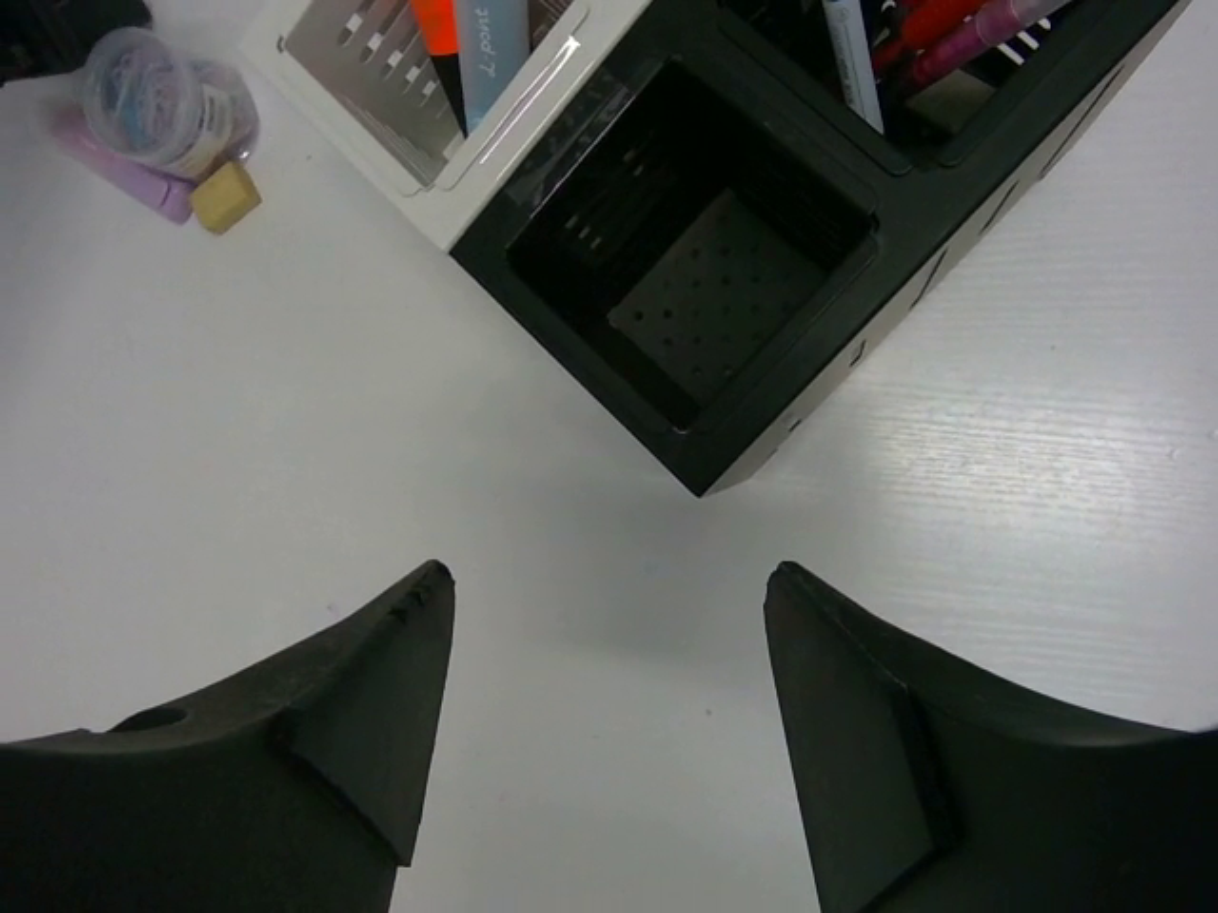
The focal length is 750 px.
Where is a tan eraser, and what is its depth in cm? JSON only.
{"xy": [225, 198], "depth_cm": 39.0}
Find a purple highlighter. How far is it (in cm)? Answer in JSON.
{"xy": [166, 194], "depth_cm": 40.1}
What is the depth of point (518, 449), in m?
0.359
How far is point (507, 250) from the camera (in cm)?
22.0
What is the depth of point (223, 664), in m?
0.408
